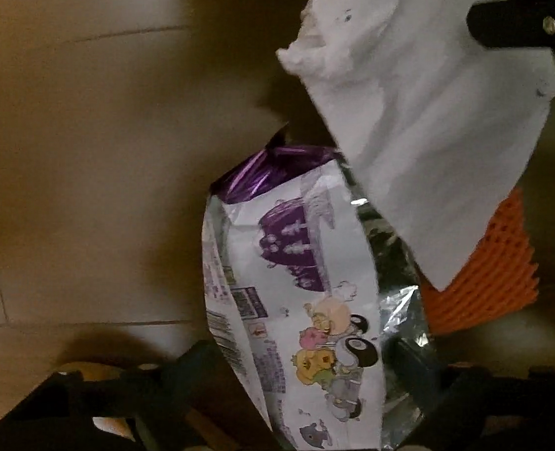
Prompt: Estimate, in the real 3D scene, the distance from point (121, 103) to point (542, 353). (in millimeters) A rough figure will do. Reply in plain English.
Response: 336 millimetres or so.

Prompt: At what distance from the camera does point (64, 45) appear? (in millimeters) A rough figure will do. Reply in plain English.
Response: It's 155 millimetres away.

Prompt: Which one's further back, point (542, 353) or point (121, 103)? Reply in plain English.
Response: Point (542, 353), I'd say.

Prompt: 76 millimetres — is point (64, 265) closer than that to the camera? Yes or no?
Response: No.

Prompt: Where along the depth axis is point (539, 184), counting from the camera? (in millimeters) A rough figure will do. Reply in plain English.
Response: About 203 millimetres from the camera.

